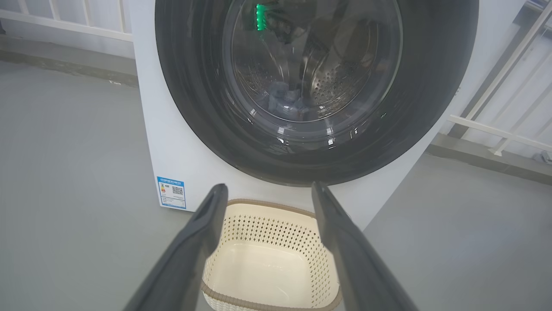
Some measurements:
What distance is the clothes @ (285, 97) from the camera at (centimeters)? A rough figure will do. 40
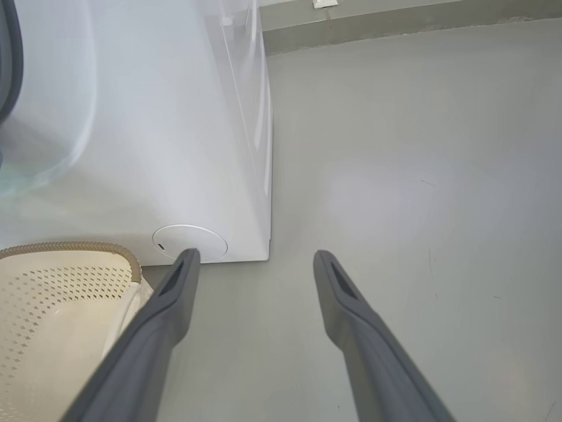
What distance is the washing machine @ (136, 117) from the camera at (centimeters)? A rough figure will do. 24
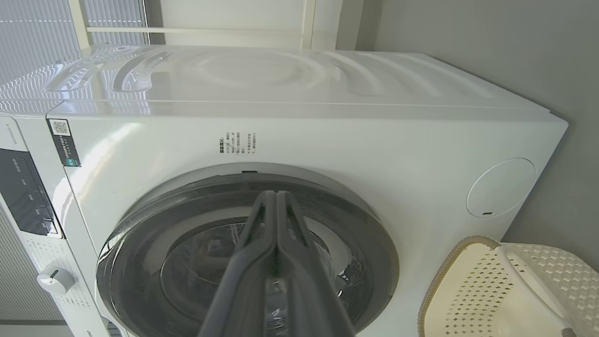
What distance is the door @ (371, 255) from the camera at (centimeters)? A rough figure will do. 44
